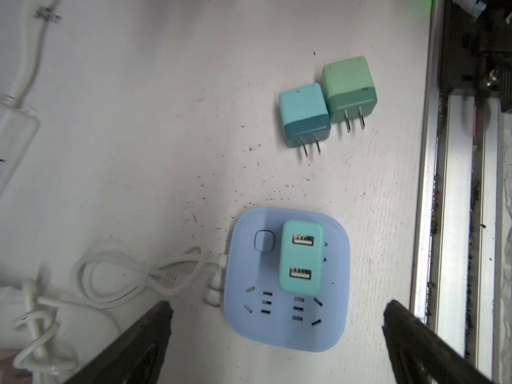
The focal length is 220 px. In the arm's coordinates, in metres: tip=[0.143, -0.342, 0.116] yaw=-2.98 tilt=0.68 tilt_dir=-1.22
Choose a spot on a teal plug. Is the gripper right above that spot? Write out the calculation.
Teal plug: pixel (300, 258)
Going straight down, the gripper lands at: (282, 291)
Offset right in the image ≈ 0.011 m
Offset up in the image ≈ 0.018 m
Image right, in the arm's axes = (cos(yaw), sin(yaw)) = (cos(-2.98), sin(-2.98)) = (-0.987, -0.161)
Image up, in the arm's axes = (-sin(yaw), cos(yaw)) = (0.161, -0.987)
Move = offset right * image right + offset up * image up = 0.011 * (-0.987, -0.161) + 0.018 * (0.161, -0.987) = (-0.008, -0.020) m
Goal = tip + move = (0.143, -0.342) + (-0.008, -0.020) = (0.135, -0.362) m
Distance to move = sqrt((-0.008)^2 + (-0.020)^2) = 0.022 m
Lined up (within 0.02 m)? 0.022 >= 0.02, so no
